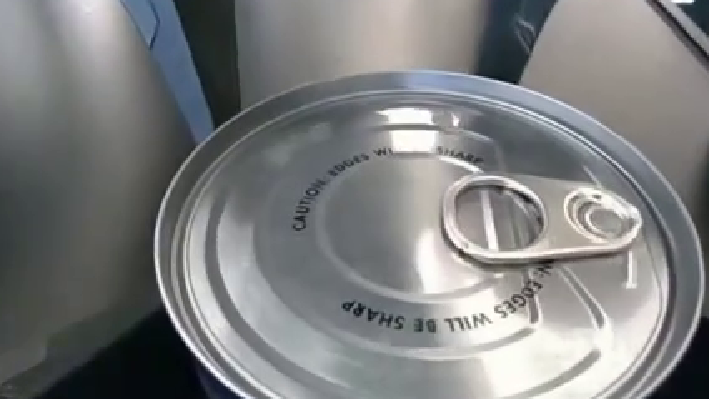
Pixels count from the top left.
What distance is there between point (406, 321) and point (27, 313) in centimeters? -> The distance is about 9.2 cm.
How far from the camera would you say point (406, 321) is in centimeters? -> It's 7.4 cm away.
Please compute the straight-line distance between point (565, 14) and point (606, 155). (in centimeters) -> They're about 18.1 cm apart.
